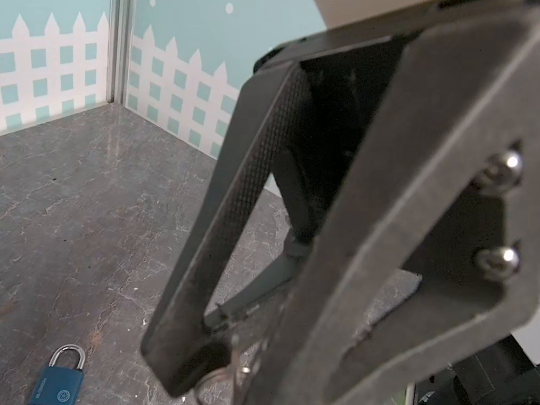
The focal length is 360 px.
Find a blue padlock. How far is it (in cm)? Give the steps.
Pixel: (56, 389)
Edges: (41, 372), (80, 388)
Apparent size = sqrt((80 - 41)^2 + (388 - 372)^2) = 42 px
True size: about 3.9 cm
Depth = focal length * true size / apparent size = 360 * 3.9 / 42 = 33.4 cm
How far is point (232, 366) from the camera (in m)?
0.091
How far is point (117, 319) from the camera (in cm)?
40.8
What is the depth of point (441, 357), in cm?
7.5
